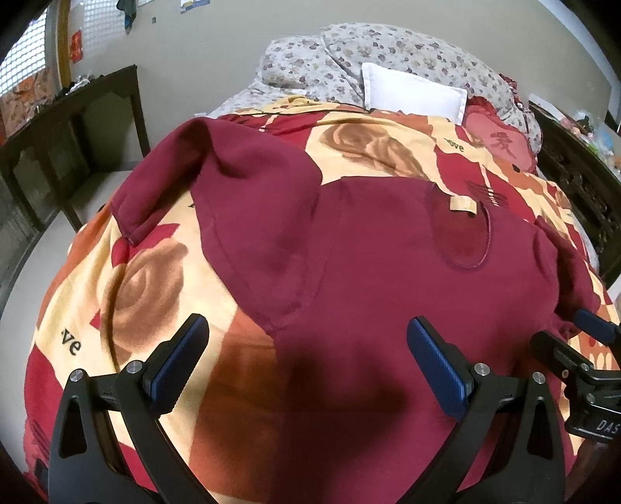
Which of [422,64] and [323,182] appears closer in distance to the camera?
[323,182]

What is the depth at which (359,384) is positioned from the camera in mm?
158

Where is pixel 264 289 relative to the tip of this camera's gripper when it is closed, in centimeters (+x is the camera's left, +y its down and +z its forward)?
(3.3, -0.6, 5.4)

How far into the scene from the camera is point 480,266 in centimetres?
22.9

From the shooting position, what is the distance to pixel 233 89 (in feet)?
3.436

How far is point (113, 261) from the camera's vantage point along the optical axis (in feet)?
0.636

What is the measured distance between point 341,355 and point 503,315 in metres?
0.192

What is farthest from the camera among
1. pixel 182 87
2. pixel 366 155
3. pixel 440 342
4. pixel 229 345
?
pixel 182 87

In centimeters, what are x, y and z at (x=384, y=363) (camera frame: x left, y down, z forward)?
(-6.2, 8.8, 17.0)

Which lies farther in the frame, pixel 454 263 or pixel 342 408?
pixel 454 263

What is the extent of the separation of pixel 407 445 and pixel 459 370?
0.122 metres

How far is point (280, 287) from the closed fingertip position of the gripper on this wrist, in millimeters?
62

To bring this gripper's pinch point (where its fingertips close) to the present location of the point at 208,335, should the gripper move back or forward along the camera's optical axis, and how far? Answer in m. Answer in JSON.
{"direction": "back", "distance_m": 0.024}

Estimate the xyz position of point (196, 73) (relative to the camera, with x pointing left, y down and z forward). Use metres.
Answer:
(0.631, -1.027, 0.958)

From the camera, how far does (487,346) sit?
0.174 metres

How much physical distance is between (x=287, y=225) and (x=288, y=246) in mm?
18

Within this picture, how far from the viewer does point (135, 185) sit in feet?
0.701

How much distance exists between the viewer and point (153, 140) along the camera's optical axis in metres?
1.299

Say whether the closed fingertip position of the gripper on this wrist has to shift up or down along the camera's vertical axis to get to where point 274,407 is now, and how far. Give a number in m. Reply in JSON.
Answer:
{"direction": "down", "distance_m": 0.076}

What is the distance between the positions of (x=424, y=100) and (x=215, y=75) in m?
1.080

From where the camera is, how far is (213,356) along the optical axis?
165 mm

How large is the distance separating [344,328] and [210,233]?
14.2 cm

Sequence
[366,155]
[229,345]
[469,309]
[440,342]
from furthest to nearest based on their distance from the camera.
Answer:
[366,155]
[469,309]
[229,345]
[440,342]

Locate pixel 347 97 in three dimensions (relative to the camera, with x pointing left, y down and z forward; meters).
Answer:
(-0.141, -0.555, 0.708)

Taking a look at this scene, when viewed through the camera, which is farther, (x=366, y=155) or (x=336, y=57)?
(x=336, y=57)

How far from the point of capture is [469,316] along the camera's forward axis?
0.196m

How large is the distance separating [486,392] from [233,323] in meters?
0.179
